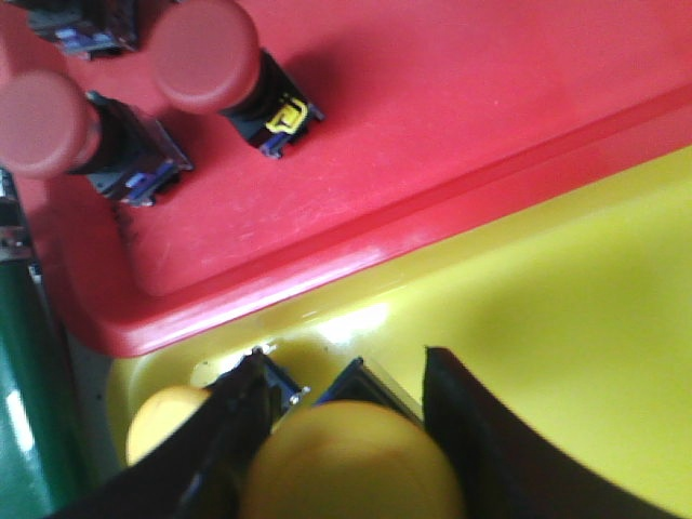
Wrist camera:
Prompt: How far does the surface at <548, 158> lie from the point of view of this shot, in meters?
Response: around 0.195m

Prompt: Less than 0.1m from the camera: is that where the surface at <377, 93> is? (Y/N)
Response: N

